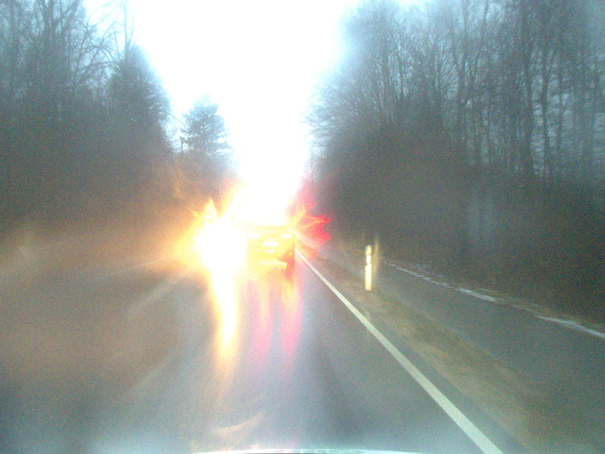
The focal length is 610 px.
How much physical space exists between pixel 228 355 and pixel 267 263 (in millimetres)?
13637

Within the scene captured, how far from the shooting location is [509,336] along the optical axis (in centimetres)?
924

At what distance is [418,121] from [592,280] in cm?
1816

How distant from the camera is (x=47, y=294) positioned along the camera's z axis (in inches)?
539

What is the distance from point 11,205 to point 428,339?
23327mm

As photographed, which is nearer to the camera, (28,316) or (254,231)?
(28,316)

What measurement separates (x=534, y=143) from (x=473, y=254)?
25.3 ft

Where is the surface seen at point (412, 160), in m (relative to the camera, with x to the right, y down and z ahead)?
(6.81, -3.92, 38.03)

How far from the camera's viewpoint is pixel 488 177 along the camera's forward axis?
30.2m

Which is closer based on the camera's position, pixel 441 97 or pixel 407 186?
pixel 441 97

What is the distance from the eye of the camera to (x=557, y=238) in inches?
748

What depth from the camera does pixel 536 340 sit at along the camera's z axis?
8.90 m

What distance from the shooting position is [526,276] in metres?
23.4

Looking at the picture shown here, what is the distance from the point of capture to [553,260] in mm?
18827

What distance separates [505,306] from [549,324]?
2.32m

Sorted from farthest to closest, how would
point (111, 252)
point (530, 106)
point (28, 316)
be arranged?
point (111, 252), point (530, 106), point (28, 316)

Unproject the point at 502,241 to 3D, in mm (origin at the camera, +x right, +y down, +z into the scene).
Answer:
(7978, 532, 24607)

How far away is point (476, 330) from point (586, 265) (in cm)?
836

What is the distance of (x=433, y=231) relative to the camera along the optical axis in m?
38.6

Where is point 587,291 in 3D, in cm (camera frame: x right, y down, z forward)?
(764, 165, 1661)

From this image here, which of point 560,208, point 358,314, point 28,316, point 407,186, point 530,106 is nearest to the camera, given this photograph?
point 358,314

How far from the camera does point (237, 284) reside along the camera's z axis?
20.7 metres

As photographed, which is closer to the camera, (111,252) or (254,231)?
(254,231)
